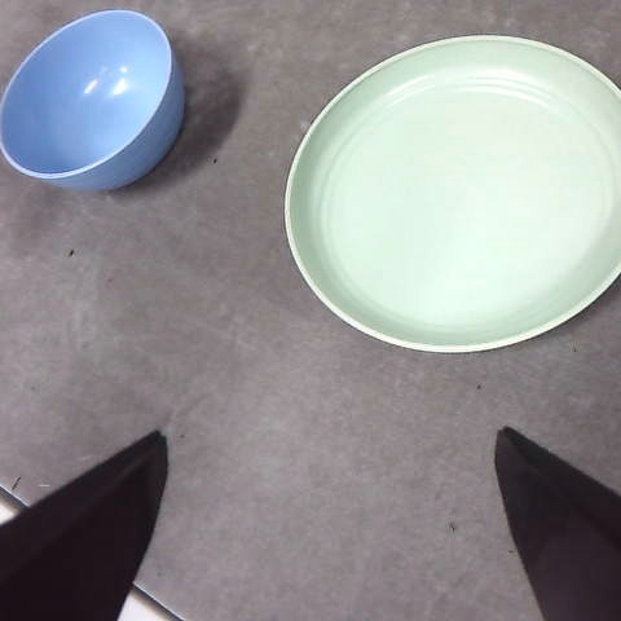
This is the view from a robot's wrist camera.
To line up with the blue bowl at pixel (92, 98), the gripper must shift left.
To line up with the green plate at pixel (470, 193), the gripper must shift right.
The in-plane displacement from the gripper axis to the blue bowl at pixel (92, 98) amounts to 18 cm left and 6 cm up.
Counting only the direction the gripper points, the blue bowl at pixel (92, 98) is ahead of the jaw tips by 37 cm.
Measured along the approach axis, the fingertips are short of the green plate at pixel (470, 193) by 25 cm.
